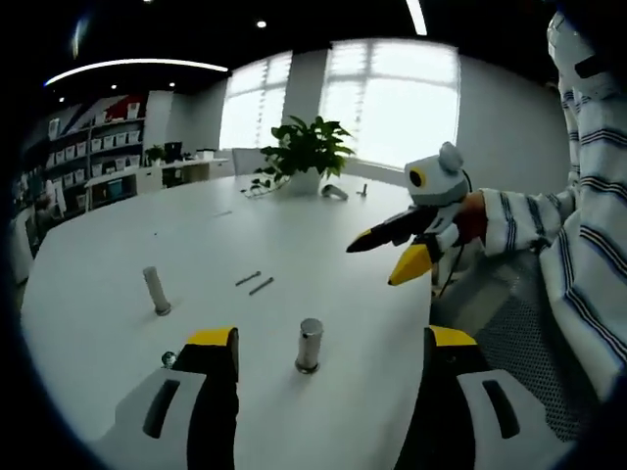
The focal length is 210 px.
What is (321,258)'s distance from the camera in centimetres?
40.0

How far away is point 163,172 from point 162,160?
0.42 m

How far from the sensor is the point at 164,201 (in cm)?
62.0

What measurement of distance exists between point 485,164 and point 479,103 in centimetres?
73.3

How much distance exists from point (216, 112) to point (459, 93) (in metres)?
4.53

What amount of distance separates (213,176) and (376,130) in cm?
247.4

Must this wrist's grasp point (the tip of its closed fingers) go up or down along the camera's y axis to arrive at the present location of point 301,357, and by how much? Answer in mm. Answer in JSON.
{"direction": "down", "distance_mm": 53}

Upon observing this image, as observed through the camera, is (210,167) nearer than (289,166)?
No

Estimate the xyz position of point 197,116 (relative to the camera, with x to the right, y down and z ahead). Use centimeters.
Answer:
(-326.8, -309.9, 374.6)

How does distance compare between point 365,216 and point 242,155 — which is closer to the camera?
point 365,216

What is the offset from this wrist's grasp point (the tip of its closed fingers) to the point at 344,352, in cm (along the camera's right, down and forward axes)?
(1.5, 7.0, 9.3)

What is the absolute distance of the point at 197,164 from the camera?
9.155ft

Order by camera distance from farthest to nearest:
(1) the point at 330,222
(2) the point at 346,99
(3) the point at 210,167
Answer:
1. (3) the point at 210,167
2. (2) the point at 346,99
3. (1) the point at 330,222

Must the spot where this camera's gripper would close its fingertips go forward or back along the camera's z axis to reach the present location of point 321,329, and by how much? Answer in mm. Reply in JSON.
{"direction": "forward", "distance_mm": 45}

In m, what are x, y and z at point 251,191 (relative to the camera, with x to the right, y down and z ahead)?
(-0.337, -0.212, 0.854)

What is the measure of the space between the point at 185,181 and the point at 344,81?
3170 mm

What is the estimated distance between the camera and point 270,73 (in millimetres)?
2610

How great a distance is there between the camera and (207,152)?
10.018 ft

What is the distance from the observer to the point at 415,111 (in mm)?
1910

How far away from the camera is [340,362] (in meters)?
0.20

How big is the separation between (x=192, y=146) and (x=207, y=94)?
140.8 cm

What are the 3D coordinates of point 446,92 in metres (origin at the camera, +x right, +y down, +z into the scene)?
(1.369, -1.696, 1.644)

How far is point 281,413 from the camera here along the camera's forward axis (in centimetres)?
13.1

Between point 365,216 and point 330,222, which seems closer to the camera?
point 330,222

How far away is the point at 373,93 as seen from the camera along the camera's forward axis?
6.719 feet

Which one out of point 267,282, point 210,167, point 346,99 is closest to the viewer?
point 267,282

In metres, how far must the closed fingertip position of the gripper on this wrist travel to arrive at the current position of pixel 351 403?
0.10
